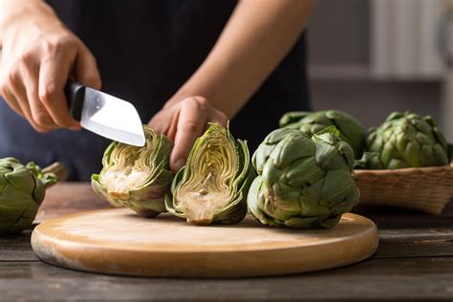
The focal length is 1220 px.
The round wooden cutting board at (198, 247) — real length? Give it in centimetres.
28.6

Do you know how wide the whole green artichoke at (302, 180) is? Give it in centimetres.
9.4

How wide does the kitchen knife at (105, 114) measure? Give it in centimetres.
4.1

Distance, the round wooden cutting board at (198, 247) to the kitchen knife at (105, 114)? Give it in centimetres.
29.7

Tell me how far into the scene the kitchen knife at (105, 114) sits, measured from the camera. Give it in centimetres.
125.1

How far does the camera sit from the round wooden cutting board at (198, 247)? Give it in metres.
0.997

